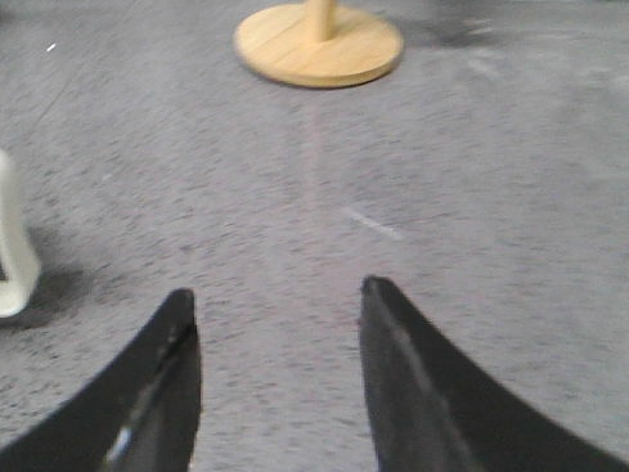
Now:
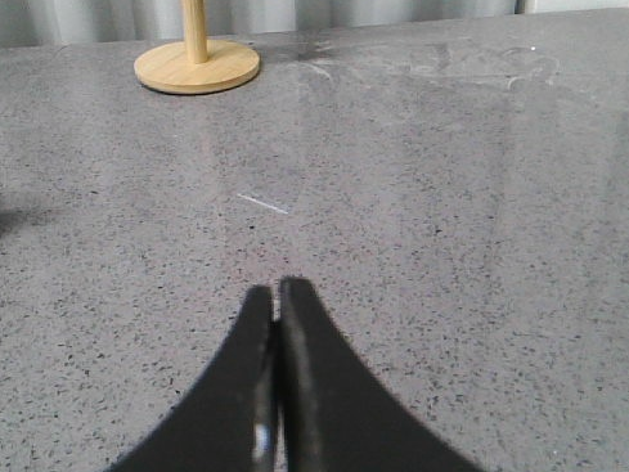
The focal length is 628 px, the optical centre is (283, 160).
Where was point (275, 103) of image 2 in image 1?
[428, 116]
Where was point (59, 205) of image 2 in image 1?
[136, 267]
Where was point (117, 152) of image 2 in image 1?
[216, 175]
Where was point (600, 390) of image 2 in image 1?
out of view
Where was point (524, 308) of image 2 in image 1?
out of view
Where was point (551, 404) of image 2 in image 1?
out of view
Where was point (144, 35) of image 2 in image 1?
out of view
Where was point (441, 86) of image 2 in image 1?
out of view
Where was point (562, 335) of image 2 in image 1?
out of view
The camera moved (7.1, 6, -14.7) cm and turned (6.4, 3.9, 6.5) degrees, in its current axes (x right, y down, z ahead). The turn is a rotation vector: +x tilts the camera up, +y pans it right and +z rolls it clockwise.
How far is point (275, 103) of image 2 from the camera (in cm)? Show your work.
In image 1: (428, 116)
Lens distortion: small
Corrected for the turn = (428, 116) rotated by (-6.4, -3.9, -6.5) degrees = (381, 173)
Shift in x = 381 − 275 = 106 px
Pixels from centre = 381 − 283 = 98 px
Depth = (focal length × move right − pixels from centre × move ahead) / shift = (628 × 7.1 − 98 × (-14.7)) / 106 = (4458.8 − (-1440.6)) / 106 = 5899.4 / 106 = 55.7 cm
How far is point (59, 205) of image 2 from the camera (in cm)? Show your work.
In image 1: (136, 267)
Lens distortion: small
Corrected for the turn = (136, 267) rotated by (-6.4, -3.9, -6.5) degrees = (103, 363)
Shift in y = 363 − 205 = 158 px
Pixels from centre = 363 − 160 = 203 px
Depth = (focal length × move down − pixels from centre × move ahead) / shift = (628 × 6 − 203 × (-14.7)) / 158 = (3768 − (-2984.1)) / 158 = 6752.1 / 158 = 42.7 cm
